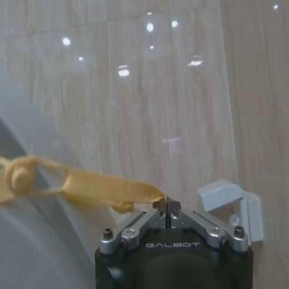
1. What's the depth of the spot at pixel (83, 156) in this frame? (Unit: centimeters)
64.0 centimeters
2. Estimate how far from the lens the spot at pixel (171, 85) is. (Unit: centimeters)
61.6 centimeters
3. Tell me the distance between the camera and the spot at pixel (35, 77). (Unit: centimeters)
67.0 centimeters
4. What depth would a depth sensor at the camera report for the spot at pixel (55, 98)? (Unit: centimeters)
66.1 centimeters
